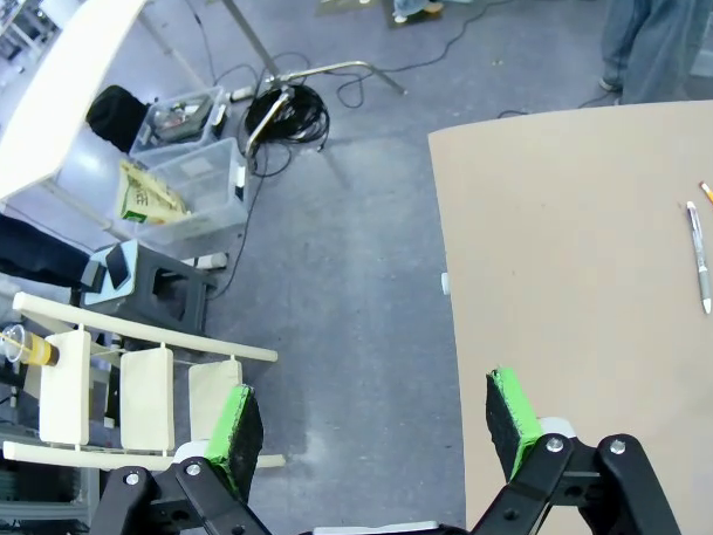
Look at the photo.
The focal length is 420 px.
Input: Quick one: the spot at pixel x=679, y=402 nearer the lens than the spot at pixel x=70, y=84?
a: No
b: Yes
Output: b
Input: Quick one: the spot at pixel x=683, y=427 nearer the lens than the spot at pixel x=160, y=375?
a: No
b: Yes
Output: b
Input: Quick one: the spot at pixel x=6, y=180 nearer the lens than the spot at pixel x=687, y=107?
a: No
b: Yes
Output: a
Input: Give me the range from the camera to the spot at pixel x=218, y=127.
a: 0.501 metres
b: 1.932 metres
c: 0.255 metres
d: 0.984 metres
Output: b
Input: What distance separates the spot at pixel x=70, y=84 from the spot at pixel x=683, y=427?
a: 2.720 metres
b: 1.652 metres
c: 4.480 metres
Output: b
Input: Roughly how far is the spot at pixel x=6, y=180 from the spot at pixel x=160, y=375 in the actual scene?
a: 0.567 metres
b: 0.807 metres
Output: b
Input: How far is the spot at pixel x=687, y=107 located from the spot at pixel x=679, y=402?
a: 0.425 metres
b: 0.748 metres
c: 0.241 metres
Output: a
